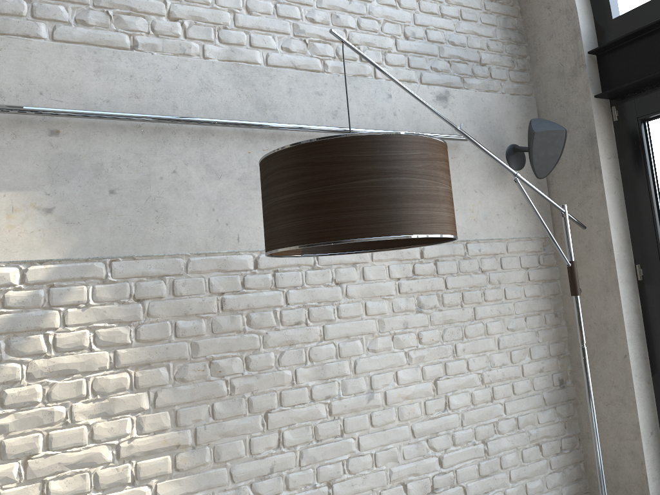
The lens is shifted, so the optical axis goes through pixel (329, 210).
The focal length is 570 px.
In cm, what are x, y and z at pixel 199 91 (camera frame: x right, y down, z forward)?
(-52, -47, 227)

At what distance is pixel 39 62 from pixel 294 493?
1.84 meters

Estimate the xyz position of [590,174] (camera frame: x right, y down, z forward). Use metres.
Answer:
(1.32, -0.18, 2.89)

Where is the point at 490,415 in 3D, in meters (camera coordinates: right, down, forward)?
(0.76, 0.97, 2.70)

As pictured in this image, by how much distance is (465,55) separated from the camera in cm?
299

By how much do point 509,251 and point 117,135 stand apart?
6.40 feet

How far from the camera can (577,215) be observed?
2961 mm

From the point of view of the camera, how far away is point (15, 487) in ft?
5.86

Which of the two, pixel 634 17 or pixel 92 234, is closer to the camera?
pixel 92 234

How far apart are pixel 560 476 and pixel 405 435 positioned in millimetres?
970

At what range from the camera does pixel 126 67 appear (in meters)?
2.14

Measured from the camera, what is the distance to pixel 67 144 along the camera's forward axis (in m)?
2.01

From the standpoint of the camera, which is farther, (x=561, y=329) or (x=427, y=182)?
(x=561, y=329)

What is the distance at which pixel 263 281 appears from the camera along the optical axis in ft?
7.44

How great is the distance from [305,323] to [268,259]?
31cm

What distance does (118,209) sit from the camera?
205 centimetres

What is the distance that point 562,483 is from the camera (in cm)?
284

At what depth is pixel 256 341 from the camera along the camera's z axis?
222 centimetres

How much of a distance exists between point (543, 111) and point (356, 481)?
213cm

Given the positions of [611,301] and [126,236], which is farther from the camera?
[611,301]

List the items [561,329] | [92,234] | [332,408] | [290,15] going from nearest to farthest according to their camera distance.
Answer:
[92,234], [332,408], [290,15], [561,329]

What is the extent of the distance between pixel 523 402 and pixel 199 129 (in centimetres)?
202

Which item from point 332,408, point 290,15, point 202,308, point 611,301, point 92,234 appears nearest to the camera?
point 92,234
